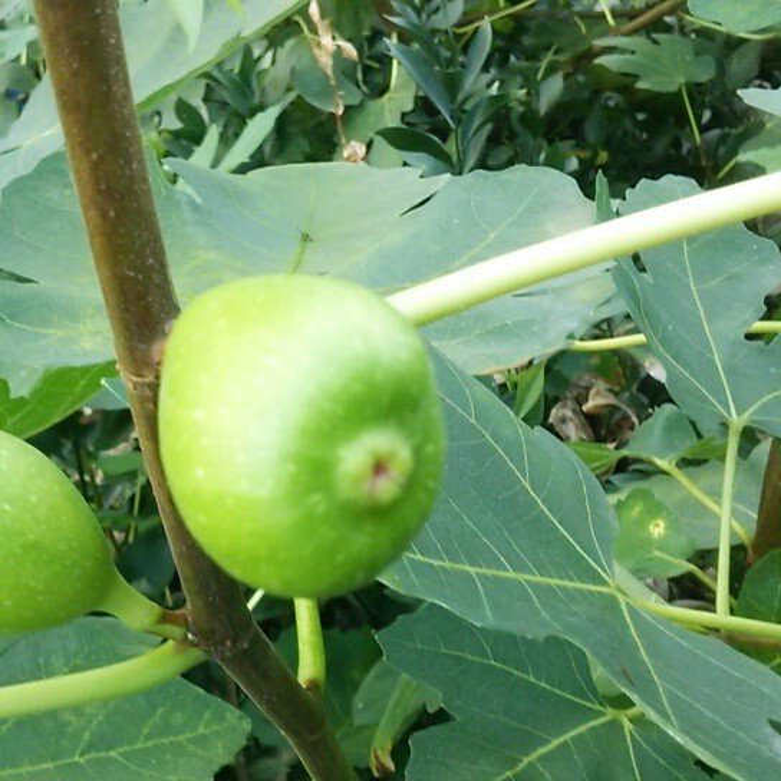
As far as I can tell, the small green fig at (300, 432) is nineteen centimetres from the camera.
As far as I can tell, the leaf petiole at (643, 339) is forty centimetres from the camera.
As far as I can tell, the spot at pixel (33, 409) is thirty-three centimetres from the camera.
